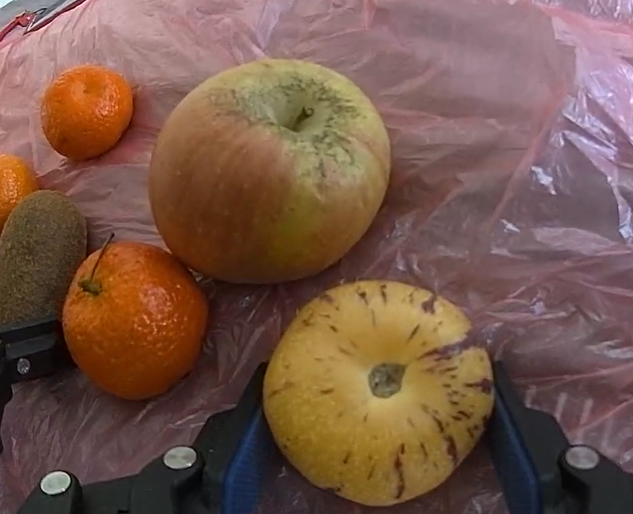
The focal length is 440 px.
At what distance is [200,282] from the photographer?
141 mm

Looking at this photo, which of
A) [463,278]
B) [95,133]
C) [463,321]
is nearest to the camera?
[463,321]

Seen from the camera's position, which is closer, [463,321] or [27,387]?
[463,321]

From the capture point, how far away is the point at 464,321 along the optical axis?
98 millimetres

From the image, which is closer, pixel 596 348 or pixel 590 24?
pixel 596 348

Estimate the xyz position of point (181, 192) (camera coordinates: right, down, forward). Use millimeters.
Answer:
(-37, -17, 116)

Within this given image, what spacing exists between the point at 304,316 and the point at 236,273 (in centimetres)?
2.8

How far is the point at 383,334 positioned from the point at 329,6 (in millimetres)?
161

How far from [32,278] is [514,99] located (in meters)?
0.175

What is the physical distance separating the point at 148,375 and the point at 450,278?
8.9cm

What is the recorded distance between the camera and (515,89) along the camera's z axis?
13.1 centimetres

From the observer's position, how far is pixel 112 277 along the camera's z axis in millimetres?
114

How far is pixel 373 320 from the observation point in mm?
95

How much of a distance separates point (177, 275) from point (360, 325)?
59 millimetres

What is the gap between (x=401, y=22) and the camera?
164mm

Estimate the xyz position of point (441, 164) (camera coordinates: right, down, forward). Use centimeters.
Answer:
(3.9, -3.0, 13.5)

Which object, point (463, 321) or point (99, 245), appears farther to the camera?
point (99, 245)

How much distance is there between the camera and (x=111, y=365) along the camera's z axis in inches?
4.39

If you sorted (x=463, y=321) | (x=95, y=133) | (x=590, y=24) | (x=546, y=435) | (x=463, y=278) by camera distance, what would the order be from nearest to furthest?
(x=546, y=435), (x=463, y=321), (x=463, y=278), (x=590, y=24), (x=95, y=133)

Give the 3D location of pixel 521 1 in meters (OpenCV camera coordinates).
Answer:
(0.077, -0.101, 0.139)

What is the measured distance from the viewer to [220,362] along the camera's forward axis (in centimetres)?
12.6

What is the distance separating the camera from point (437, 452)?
0.083 m

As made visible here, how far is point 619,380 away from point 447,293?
0.184 ft
